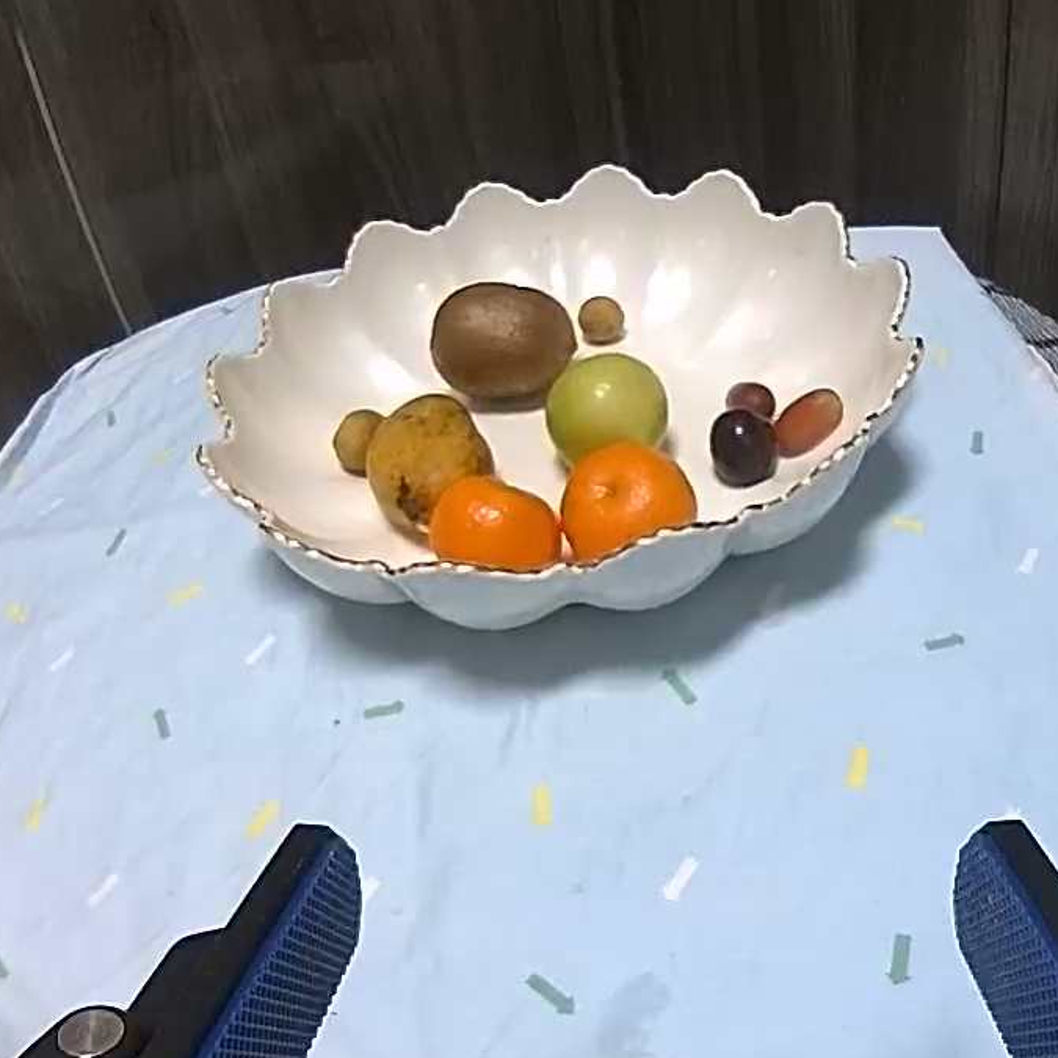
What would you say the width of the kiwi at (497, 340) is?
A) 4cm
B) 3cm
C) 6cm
C
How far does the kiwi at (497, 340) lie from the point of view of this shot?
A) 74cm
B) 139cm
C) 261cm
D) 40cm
D
